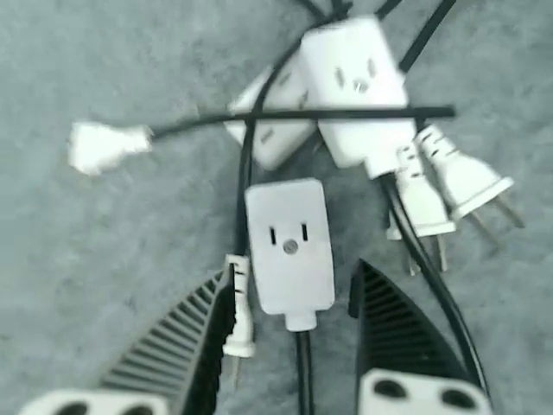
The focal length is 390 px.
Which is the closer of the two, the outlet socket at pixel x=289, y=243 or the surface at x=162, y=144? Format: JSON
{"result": "outlet socket at pixel x=289, y=243"}
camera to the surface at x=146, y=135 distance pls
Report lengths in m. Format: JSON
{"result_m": 0.182}
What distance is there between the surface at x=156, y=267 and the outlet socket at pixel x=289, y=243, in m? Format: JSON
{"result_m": 0.068}
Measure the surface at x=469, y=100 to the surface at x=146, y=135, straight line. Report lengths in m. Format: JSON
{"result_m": 0.148}
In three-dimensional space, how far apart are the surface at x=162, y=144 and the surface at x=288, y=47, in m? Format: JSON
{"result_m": 0.079}
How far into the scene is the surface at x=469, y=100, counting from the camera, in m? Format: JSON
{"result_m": 0.175}
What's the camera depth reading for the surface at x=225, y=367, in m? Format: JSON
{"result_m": 0.165}
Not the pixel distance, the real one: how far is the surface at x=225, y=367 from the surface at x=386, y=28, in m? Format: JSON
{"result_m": 0.173}
